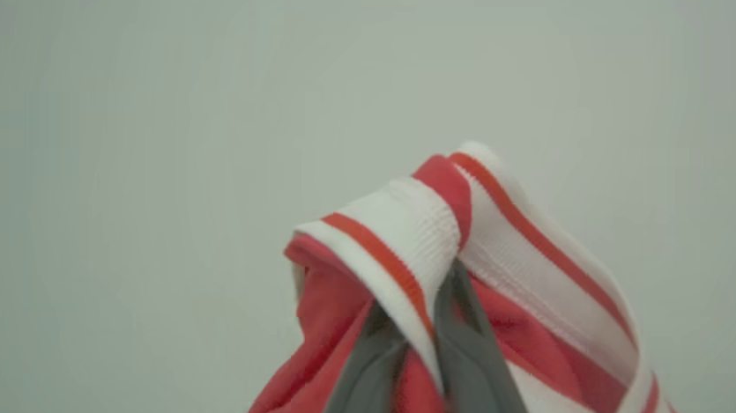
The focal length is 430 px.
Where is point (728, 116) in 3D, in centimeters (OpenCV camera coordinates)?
(38.0, -9.8, 41.3)

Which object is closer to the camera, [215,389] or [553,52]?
[553,52]

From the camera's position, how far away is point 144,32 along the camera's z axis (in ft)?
1.379

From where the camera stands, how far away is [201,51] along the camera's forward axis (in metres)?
0.421

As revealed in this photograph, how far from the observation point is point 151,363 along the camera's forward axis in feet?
1.452

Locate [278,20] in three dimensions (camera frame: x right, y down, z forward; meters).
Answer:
(-0.079, -0.166, 0.415)

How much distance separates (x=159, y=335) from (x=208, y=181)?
165mm

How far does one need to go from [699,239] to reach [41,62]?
68.2cm

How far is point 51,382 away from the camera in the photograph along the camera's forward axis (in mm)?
444

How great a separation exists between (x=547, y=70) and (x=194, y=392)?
48.2 cm

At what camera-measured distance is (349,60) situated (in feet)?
1.365

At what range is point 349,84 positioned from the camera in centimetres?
41.8

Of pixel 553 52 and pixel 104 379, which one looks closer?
pixel 553 52

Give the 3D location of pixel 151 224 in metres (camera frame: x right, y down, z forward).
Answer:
(-0.207, 0.018, 0.435)

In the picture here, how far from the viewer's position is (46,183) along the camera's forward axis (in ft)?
1.426

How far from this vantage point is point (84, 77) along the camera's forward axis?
1.394 feet

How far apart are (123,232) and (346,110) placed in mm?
246

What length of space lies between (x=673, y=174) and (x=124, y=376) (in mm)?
614

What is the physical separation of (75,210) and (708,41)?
64.3 cm

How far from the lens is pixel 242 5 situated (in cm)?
41.6
